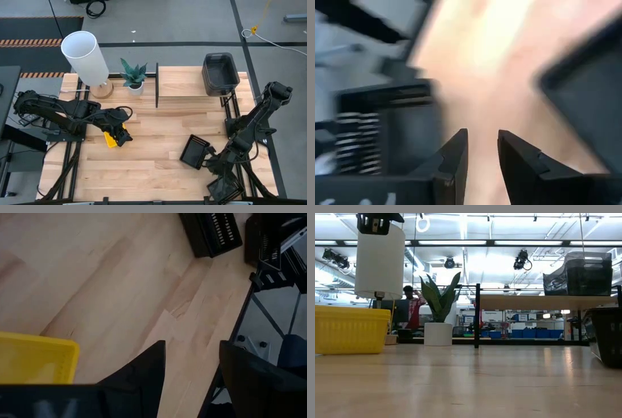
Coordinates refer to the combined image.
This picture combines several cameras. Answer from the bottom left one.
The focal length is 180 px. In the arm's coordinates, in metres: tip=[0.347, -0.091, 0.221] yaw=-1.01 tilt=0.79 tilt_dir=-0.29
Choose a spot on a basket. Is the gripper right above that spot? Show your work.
Basket: pixel (28, 357)
Spot straight below the gripper: (97, 346)
Offset right in the picture: about -0.086 m
Offset up in the picture: about -0.015 m
Picture right, in the arm's axes = (cos(yaw), sin(yaw)) = (cos(-1.01), sin(-1.01)) = (0.532, -0.847)
Picture up, in the arm's axes = (-sin(yaw), cos(yaw)) = (0.847, 0.532)
Move = offset right * picture right + offset up * picture up = -0.086 * (0.532, -0.847) + (-0.015) * (0.847, 0.532) = (-0.058, 0.065) m
Goal = tip + move = (0.347, -0.091) + (-0.058, 0.065) = (0.289, -0.026) m
Distance to move = sqrt((-0.058)^2 + 0.065^2) = 0.087 m
Lined up (within 0.02 m)? 0.087 >= 0.02, so no
